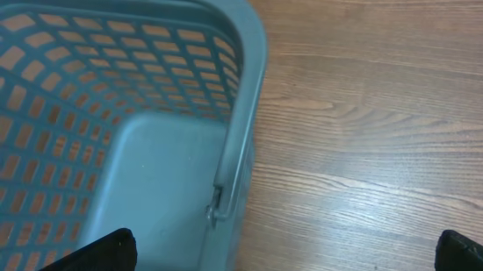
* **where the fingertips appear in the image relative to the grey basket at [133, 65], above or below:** below
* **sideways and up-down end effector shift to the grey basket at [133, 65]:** left by 0.18 meters and up by 0.01 meters
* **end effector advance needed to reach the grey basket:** 0.28 meters
